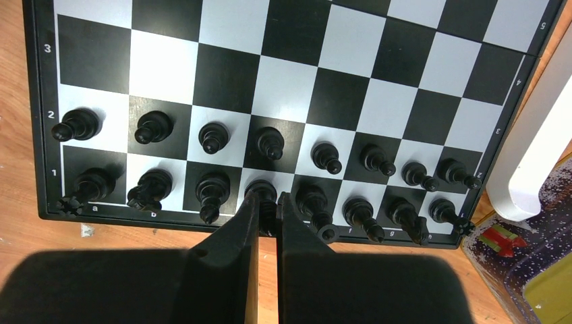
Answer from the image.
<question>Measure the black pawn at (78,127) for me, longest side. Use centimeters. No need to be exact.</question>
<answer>2 centimeters</answer>
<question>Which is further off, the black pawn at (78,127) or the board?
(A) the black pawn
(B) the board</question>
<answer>B</answer>
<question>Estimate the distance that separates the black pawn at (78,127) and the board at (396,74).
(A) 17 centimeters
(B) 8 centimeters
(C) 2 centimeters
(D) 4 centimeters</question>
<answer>A</answer>
